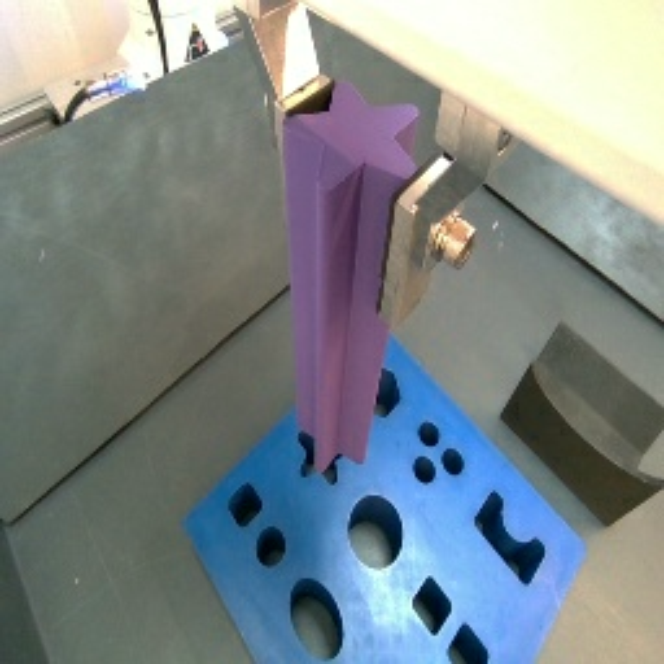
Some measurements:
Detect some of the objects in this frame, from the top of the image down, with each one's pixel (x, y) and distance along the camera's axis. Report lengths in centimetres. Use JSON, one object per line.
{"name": "dark gray curved block", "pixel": [595, 426], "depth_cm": 42.2}
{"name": "blue board with holes", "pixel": [431, 548], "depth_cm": 31.7}

